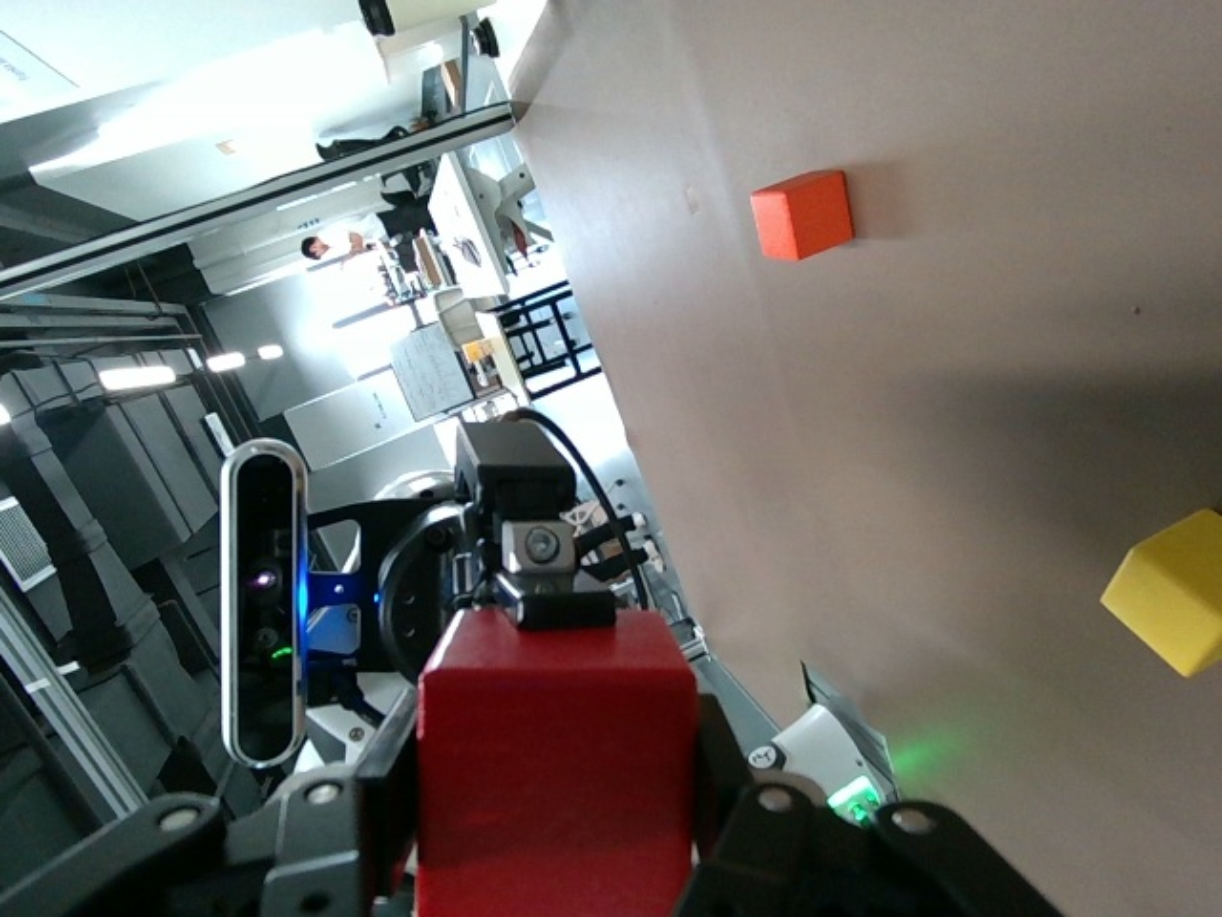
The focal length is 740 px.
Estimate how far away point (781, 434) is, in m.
0.795
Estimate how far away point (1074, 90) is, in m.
0.333
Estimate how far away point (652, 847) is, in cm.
13.3
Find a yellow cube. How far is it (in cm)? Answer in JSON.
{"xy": [1169, 595], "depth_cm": 33.6}
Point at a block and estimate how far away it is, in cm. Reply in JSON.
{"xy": [554, 767], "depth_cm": 13.2}
